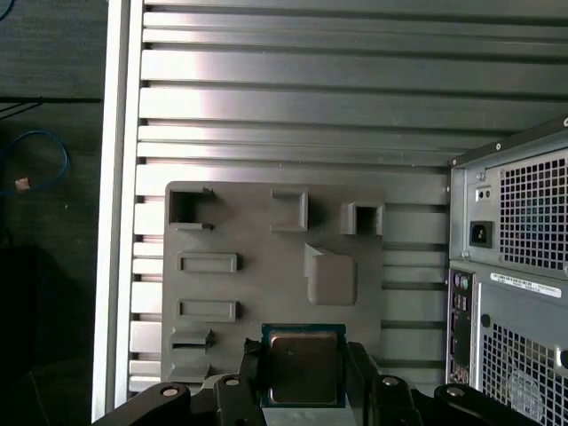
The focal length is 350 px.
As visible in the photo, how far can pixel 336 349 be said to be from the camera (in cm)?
15.1

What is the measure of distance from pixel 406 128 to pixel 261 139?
15.0 centimetres

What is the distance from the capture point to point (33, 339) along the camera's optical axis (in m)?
1.20

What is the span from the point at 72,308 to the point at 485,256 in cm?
130.3

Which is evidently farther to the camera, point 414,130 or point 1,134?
point 1,134

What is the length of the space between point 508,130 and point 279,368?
1.153ft

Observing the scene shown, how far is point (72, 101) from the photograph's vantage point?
1194mm

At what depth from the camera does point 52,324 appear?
1.20m

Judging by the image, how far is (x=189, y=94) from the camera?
1.182ft

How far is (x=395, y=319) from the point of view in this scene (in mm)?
356

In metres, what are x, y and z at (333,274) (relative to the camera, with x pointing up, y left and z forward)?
(-0.034, -0.029, 0.210)

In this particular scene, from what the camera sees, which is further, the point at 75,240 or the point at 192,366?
the point at 75,240

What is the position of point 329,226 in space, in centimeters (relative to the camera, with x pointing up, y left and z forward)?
(-0.9, -4.5, 35.1)

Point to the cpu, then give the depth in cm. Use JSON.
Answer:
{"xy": [303, 366], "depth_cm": 15.0}

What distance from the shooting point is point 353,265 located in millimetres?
212

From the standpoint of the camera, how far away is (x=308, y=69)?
0.36 metres

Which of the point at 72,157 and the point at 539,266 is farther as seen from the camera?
the point at 72,157

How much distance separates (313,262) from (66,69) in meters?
1.40
